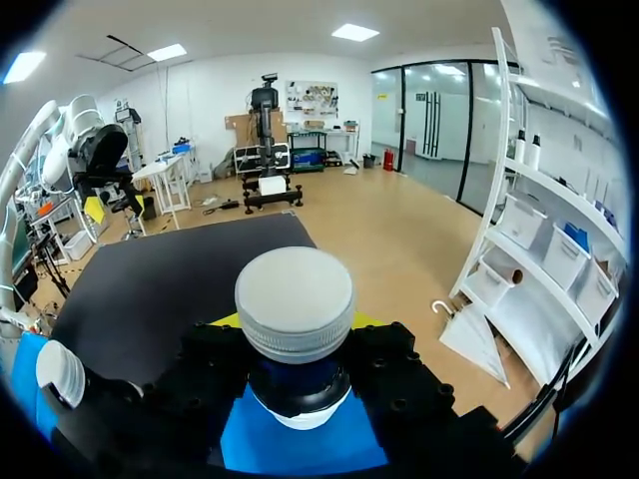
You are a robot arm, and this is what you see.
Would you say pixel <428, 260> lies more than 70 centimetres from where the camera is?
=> Yes
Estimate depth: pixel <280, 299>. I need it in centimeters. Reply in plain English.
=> About 7 centimetres.
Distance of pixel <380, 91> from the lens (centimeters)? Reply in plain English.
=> About 362 centimetres from the camera.
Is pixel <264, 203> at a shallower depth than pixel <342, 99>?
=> Yes
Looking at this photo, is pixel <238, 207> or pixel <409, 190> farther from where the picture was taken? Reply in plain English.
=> It's pixel <409, 190>.
